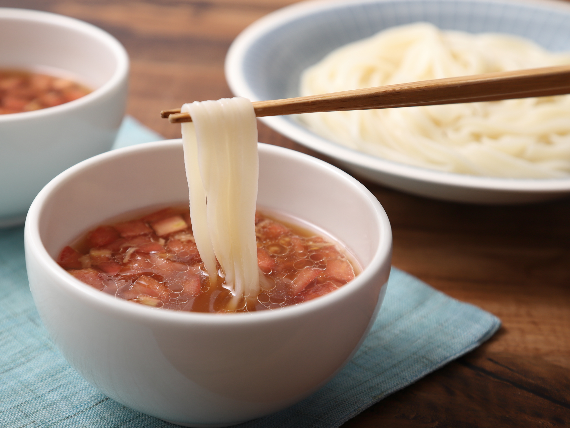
farther from lens, the bowl rim @ x=186, y=315 or the chopped tomato piece @ x=144, y=289 = The chopped tomato piece.
the pile of udon noodles @ x=224, y=191 camera distance = 31.5 centimeters.
foreground pick, pixel x=246, y=346 vs pixel x=497, y=335 = Pixel x=246, y=346.
pixel x=0, y=227 camera range = 38.4 centimeters.
Euclidean the chopped tomato piece @ x=144, y=289–the pile of udon noodles @ x=224, y=191 = 4.5 centimeters.
estimated 3D distance, pixel x=0, y=227 to the bowl rim @ x=186, y=315 = 16.9 centimeters.
